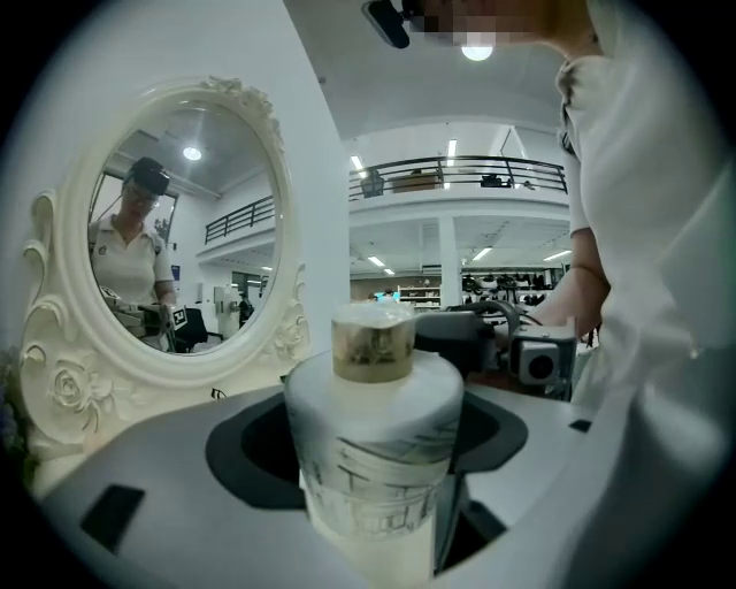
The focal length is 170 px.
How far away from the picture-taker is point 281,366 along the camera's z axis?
0.431 meters

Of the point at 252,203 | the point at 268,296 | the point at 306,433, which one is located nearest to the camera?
the point at 306,433

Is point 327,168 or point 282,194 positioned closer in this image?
point 282,194

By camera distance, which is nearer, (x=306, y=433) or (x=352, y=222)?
(x=306, y=433)

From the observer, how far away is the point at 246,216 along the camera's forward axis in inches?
148.83

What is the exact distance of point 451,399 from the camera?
0.222 feet

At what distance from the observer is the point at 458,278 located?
92.85 inches

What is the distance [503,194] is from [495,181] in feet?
1.878

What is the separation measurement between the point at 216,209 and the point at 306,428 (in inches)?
259.17

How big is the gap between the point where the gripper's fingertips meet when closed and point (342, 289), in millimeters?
821

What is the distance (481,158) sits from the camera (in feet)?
7.956

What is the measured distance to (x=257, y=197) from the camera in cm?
365.2

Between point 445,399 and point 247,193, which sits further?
point 247,193

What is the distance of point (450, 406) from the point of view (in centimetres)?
6.6

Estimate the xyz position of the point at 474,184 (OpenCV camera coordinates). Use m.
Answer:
(1.967, -2.062, 2.621)

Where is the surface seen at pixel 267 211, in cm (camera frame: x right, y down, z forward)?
(-246.9, -205.6, 364.9)

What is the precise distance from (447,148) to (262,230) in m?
5.104

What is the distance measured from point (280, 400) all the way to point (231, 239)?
5549mm

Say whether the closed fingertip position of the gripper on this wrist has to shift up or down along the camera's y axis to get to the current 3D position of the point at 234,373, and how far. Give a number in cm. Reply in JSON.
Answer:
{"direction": "down", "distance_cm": 10.7}

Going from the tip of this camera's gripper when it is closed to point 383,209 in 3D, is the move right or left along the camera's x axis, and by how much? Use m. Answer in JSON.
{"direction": "right", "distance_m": 0.248}

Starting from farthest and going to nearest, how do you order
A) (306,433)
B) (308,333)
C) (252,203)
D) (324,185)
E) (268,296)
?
(252,203) → (324,185) → (308,333) → (268,296) → (306,433)

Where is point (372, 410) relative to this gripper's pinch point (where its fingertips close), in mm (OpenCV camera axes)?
(-7, -8, -48)

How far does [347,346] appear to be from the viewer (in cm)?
7.2

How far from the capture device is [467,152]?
11.261 feet

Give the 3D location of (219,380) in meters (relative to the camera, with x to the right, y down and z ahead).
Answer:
(-0.284, 0.162, 0.250)

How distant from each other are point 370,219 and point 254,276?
3.595 metres
